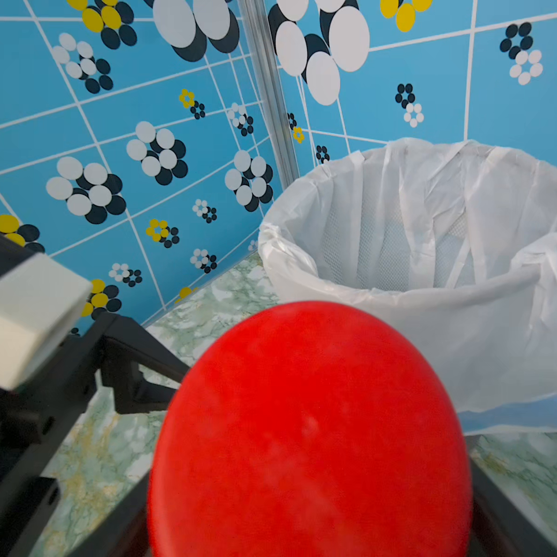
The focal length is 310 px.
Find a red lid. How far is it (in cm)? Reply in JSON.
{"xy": [309, 457], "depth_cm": 6.3}
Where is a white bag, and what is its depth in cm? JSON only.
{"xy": [439, 236], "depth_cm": 35.9}
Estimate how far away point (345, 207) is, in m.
0.352
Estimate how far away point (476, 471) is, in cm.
8.1
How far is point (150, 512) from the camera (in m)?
0.060
